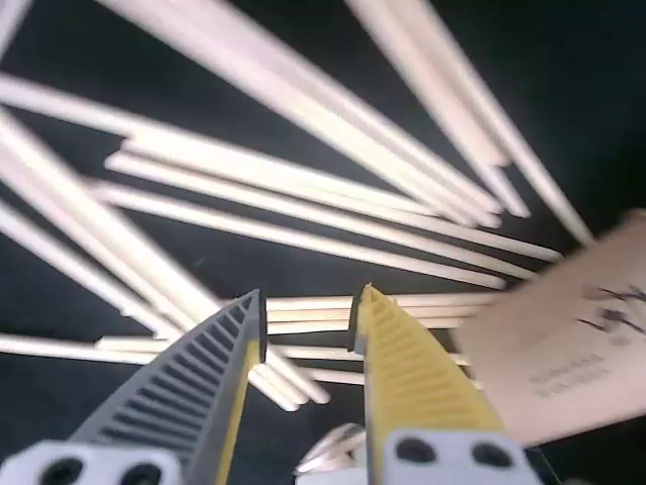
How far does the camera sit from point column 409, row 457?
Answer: Looks like 7.7cm.
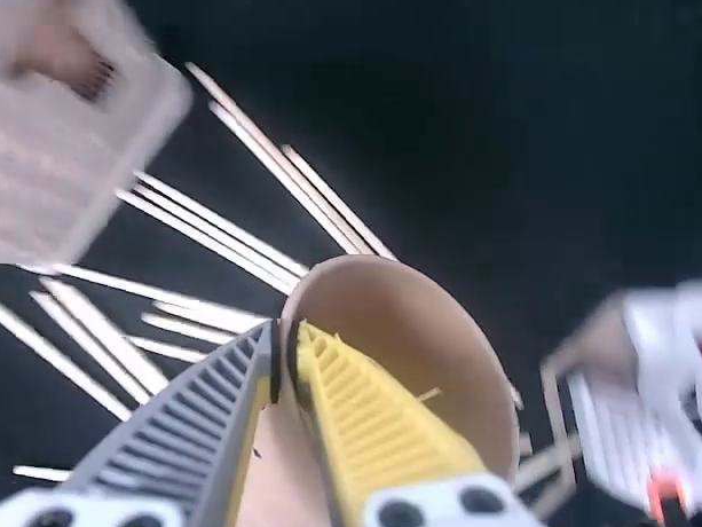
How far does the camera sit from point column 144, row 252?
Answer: Looks like 31.6cm.
